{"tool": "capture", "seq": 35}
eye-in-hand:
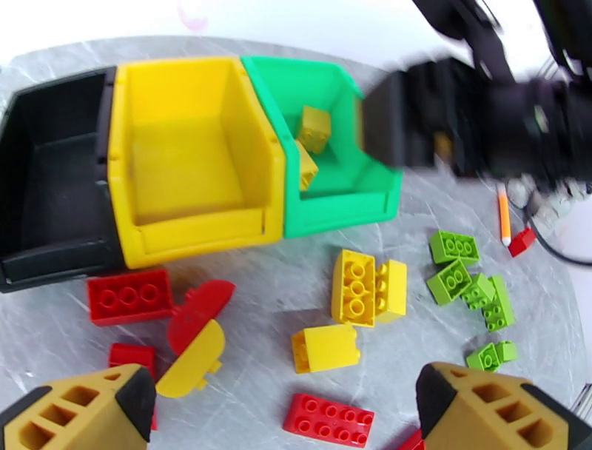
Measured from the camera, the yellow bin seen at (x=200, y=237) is 214 millimetres away.
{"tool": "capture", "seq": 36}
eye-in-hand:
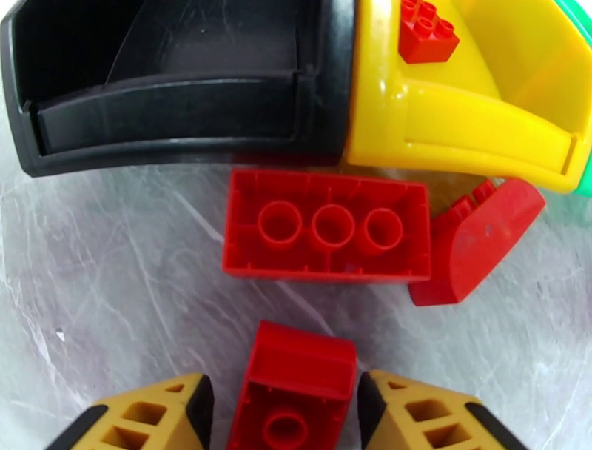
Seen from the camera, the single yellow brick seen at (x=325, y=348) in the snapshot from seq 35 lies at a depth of 207 millimetres.
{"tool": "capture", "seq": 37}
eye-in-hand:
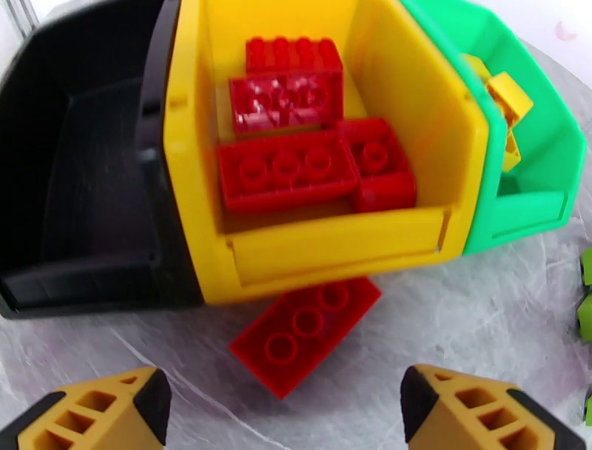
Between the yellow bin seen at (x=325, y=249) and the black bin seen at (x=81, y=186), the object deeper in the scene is the black bin.
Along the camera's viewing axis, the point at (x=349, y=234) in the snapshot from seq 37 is 115 millimetres out.
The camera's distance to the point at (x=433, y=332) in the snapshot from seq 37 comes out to 150 millimetres.
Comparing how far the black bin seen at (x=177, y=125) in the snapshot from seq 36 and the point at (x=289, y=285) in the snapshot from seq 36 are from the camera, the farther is the point at (x=289, y=285) in the snapshot from seq 36.
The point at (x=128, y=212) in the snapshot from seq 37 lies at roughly 155 millimetres from the camera.
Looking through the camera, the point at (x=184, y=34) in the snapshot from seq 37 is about 102 millimetres away.
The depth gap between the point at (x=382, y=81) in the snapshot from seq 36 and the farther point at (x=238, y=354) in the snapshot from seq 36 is 30 millimetres.
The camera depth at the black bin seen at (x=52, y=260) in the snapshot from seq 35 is 169 millimetres.
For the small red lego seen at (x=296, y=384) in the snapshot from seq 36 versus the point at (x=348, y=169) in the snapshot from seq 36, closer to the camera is the small red lego seen at (x=296, y=384) in the snapshot from seq 36.
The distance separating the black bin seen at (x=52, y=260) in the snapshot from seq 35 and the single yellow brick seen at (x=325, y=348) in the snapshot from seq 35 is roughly 207 millimetres.
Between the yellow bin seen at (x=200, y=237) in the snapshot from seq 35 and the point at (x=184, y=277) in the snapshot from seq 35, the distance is 42 millimetres.
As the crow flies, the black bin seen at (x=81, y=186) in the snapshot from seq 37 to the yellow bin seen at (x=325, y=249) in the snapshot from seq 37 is 152 millimetres.
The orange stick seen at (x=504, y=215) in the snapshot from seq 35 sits 396 millimetres from the camera.
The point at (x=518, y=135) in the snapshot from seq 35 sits 112 millimetres from the camera.
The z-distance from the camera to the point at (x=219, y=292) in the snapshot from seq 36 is 107 millimetres.
